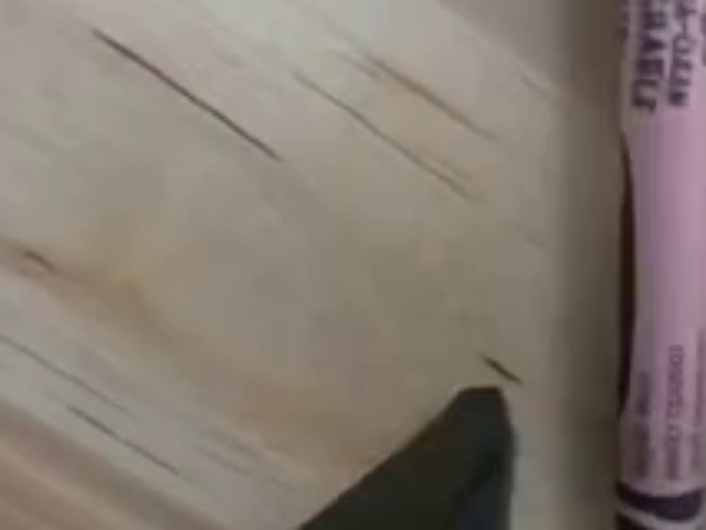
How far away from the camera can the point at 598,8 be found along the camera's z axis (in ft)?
0.31

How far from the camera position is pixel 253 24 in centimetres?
10.2

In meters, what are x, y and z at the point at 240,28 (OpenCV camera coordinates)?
(-0.010, -0.022, 0.102)

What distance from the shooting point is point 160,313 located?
11.2 centimetres

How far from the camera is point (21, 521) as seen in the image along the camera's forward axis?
122 mm

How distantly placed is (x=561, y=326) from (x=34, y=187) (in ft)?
0.17

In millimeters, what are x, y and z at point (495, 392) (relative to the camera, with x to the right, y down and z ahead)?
(14, 12, 102)

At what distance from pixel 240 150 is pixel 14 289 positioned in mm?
27

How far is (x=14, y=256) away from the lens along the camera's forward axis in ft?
0.37

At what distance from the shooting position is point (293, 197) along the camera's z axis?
4.18 inches

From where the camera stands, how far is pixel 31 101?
108mm

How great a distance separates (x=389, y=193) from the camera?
10.4 cm

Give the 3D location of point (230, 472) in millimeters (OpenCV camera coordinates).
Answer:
(-12, 21, 116)

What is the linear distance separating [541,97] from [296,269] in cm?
2.9

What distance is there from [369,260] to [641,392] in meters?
0.03

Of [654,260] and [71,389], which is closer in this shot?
[654,260]

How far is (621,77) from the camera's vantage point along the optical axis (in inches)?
3.74

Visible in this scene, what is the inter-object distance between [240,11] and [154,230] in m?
0.02
